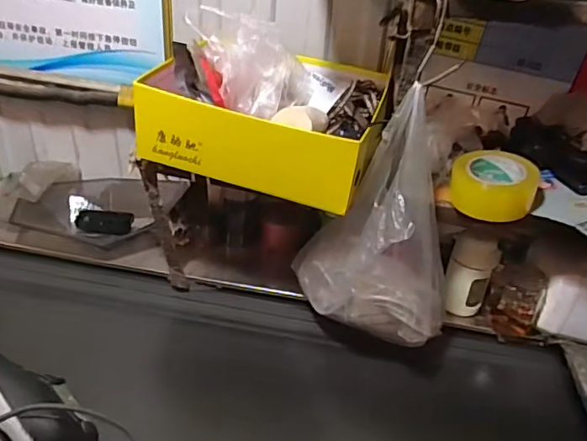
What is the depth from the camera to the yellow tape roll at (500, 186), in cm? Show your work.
Edge pixels: (449, 183), (540, 183)
Real span across the line of sight ≈ 13.7 cm
Span in the image = 540 − 449 = 91 px
Focal length ≈ 530 px
Depth = focal length × real span ÷ span in the image = 530 × 13.7 ÷ 91 = 79.8 cm
